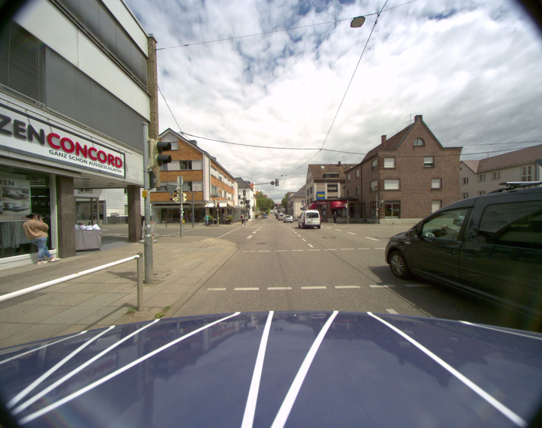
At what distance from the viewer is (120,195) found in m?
26.4

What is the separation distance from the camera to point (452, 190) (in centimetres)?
2540

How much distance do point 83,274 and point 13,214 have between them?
263 cm

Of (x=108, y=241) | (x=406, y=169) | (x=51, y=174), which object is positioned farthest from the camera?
(x=406, y=169)

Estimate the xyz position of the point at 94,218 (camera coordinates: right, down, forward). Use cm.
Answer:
(-890, 12, 956)

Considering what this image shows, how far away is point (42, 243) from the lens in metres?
5.47

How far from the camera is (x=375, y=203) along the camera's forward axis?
1074 inches

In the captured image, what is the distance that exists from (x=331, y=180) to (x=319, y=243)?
4050 cm

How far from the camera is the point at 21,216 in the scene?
5.41 m

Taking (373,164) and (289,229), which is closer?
(289,229)

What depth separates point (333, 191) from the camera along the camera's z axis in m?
48.3

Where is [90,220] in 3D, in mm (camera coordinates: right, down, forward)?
(-9069, 206, 9494)

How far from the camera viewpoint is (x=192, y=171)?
25089 mm

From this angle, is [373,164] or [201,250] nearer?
[201,250]

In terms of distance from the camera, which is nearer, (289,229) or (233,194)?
(289,229)

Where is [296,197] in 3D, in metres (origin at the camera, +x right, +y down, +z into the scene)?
(8.90, -6.74, 69.14)

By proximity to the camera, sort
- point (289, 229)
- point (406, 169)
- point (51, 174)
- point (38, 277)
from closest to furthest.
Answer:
point (38, 277) < point (51, 174) < point (289, 229) < point (406, 169)

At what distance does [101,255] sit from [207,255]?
156 inches

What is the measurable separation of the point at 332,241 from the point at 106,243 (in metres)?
12.2

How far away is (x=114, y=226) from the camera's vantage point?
75.7 feet

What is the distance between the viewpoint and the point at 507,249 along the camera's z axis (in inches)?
98.7

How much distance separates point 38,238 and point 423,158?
1356 inches

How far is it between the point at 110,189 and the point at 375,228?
21.9 meters
